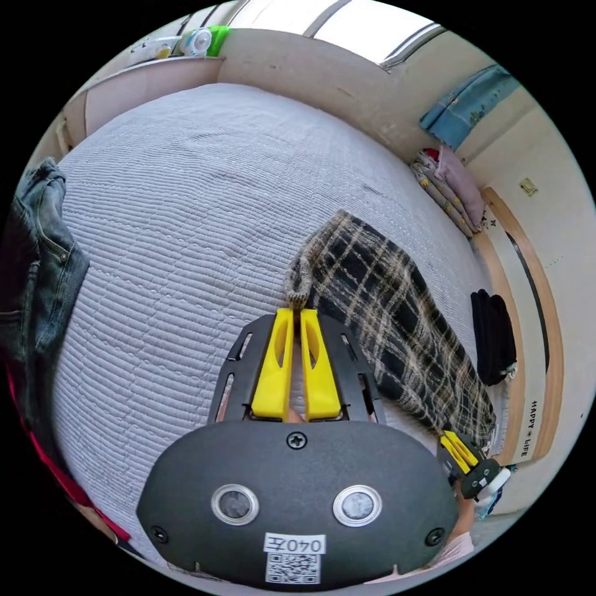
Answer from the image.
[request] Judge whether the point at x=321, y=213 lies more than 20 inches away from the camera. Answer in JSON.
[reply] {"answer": false}
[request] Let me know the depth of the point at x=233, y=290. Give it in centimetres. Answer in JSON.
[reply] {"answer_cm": 18.1}
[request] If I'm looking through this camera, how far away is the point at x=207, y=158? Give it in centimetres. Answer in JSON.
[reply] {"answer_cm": 23.1}
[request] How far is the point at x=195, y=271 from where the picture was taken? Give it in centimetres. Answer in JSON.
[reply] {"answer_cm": 16.9}
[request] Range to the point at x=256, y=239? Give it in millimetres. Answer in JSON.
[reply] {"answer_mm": 214}
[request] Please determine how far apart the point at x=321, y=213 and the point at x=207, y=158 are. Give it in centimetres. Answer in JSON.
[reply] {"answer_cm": 24.8}
